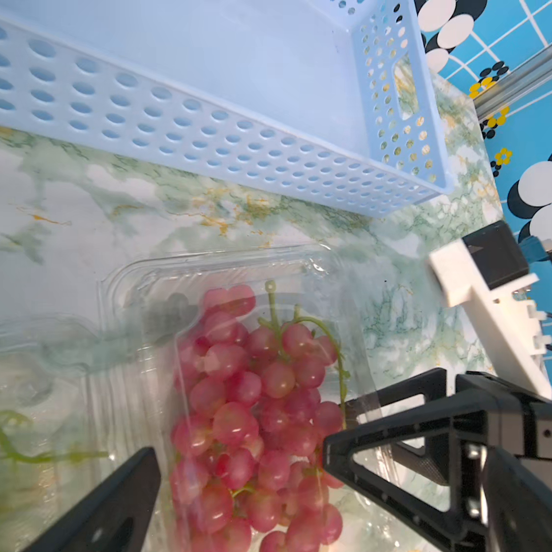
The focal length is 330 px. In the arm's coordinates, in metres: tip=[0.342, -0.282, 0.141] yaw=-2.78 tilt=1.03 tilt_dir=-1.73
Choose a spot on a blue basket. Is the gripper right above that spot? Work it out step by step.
Blue basket: at (251, 93)
Where the gripper would land: (196, 444)
Error right in the image: about 0.028 m
Error up in the image: about 0.258 m
Image right, in the arm's axes = (cos(yaw), sin(yaw)) = (cos(-2.78), sin(-2.78)) = (-0.935, -0.354)
Image up, in the arm's axes = (-sin(yaw), cos(yaw)) = (0.354, -0.935)
Move = error right * image right + error up * image up = 0.028 * (-0.935, -0.354) + 0.258 * (0.354, -0.935) = (0.065, -0.251) m
New position = tip + move = (0.342, -0.282) + (0.065, -0.251) = (0.407, -0.533) m
Length of the move = sqrt(0.065^2 + (-0.251)^2) = 0.259 m
Lined up (within 0.02 m)? 0.259 >= 0.02, so no
